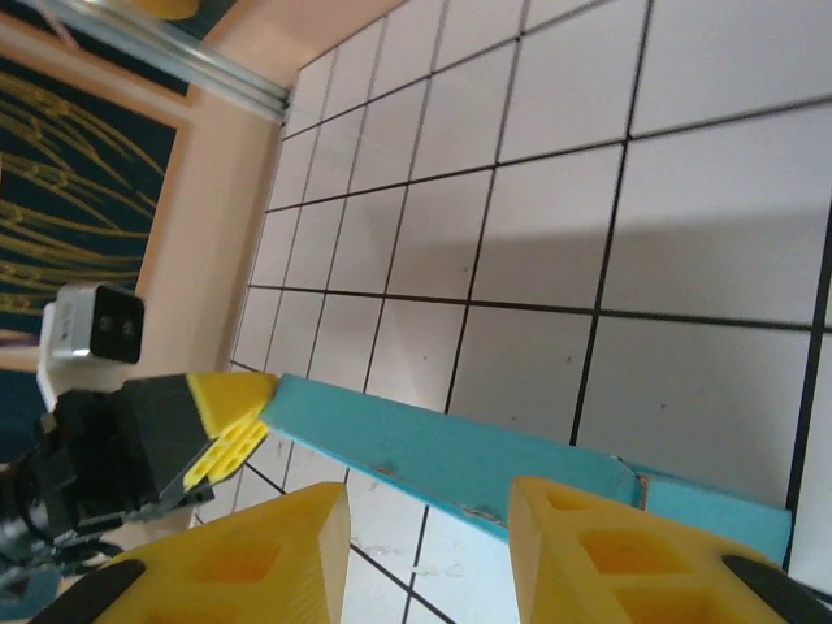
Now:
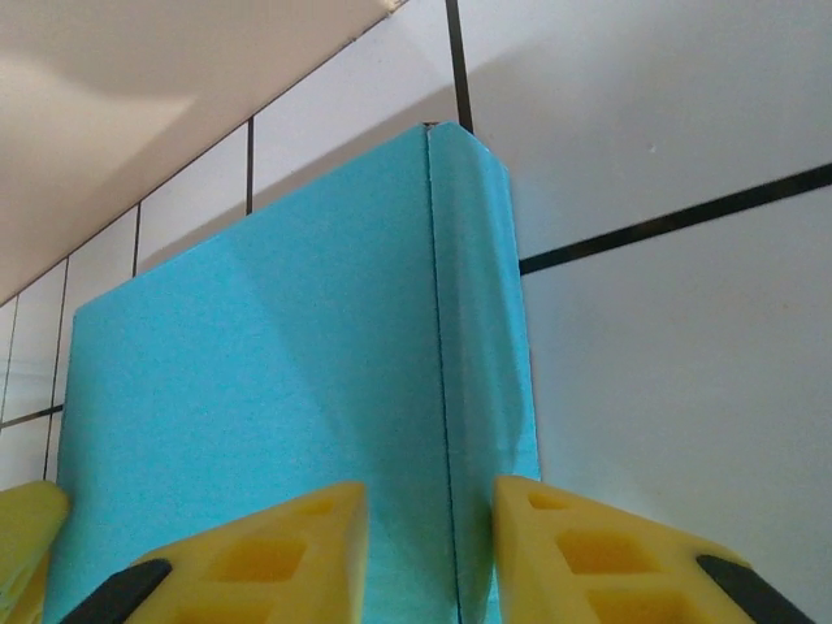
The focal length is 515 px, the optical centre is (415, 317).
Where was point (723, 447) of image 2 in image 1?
out of view
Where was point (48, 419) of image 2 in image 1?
[426, 81]
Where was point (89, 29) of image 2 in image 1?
out of view
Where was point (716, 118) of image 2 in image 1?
out of view
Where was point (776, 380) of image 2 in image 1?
out of view
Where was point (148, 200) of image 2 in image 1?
out of view
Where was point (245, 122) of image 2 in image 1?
out of view
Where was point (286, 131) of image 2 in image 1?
out of view
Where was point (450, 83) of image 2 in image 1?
out of view
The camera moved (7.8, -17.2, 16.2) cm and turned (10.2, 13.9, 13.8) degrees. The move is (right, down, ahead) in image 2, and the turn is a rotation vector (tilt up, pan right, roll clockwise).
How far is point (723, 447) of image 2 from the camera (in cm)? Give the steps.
In image 1: out of view, so can't triangulate
Estimated depth: about 9.1 cm
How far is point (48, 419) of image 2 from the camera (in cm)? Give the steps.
In image 1: (426, 81)
Lens distortion: small
With the camera's turn undone = (426, 81) rotated by (-10.2, -13.9, -13.8) degrees = (258, 197)
Parallax in y = 197 - 419 = -222 px
Pixels from centre = 197 - 317 = -120 px
Depth = (focal length * move down - pixels from centre * move ahead) / parallax = (515 * (-17.2) - (-120) * 16.2) / (-222) = (-8858 - (-1944)) / (-222) = -6914 / (-222) = 31.1 cm
